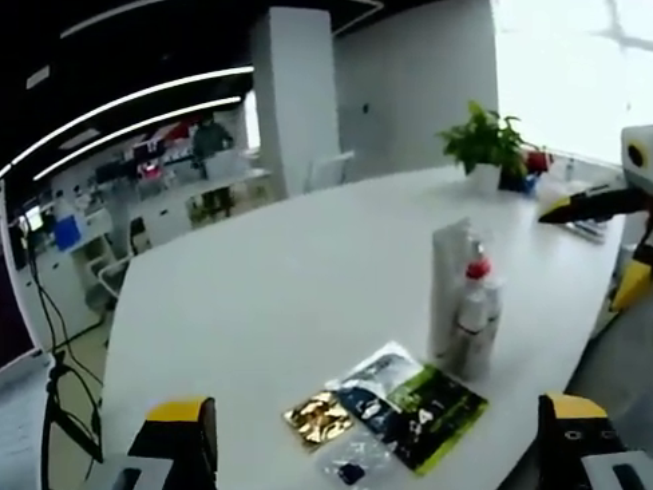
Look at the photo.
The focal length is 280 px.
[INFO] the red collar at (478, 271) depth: 27.6 cm
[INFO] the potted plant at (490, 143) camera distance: 91.6 cm
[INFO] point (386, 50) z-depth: 251.4 cm
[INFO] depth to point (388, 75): 261.5 cm
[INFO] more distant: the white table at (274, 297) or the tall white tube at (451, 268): The white table
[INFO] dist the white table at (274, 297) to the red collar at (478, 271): 37.1 cm
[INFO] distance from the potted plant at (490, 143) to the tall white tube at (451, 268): 93.8 cm
